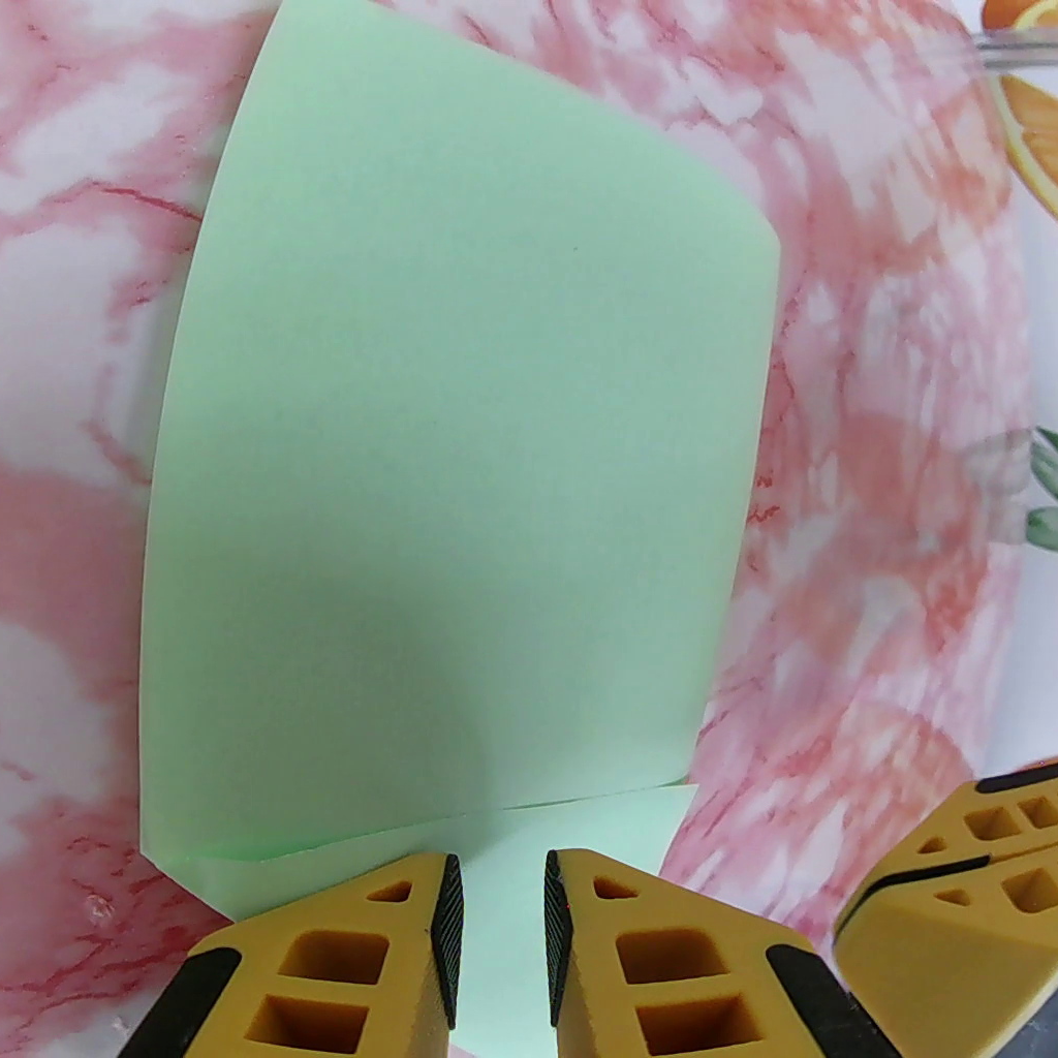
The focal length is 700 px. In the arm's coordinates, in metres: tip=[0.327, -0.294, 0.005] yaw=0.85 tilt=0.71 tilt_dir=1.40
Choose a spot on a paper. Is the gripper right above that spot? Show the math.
Paper: at (455, 444)
Where the gripper would land: (450, 848)
Gap right in the image ≈ 0.001 m
Gap up in the image ≈ 0.057 m
Image right, in the arm's axes = (cos(yaw), sin(yaw)) = (cos(0.85), sin(0.85)) = (0.660, 0.751)
Image up, in the arm's axes = (-sin(yaw), cos(yaw)) = (-0.751, 0.660)
Move = gap right × image right + gap up × image up = 0.001 × (0.660, 0.751) + 0.057 × (-0.751, 0.660) = (-0.042, 0.038) m
Target = tip + move = (0.327, -0.294) + (-0.042, 0.038) = (0.285, -0.256) m
Distance to move = √((-0.042)² + 0.038²) = 0.057 m
Lined up (within 0.02 m)? 0.057 ≥ 0.02, so no
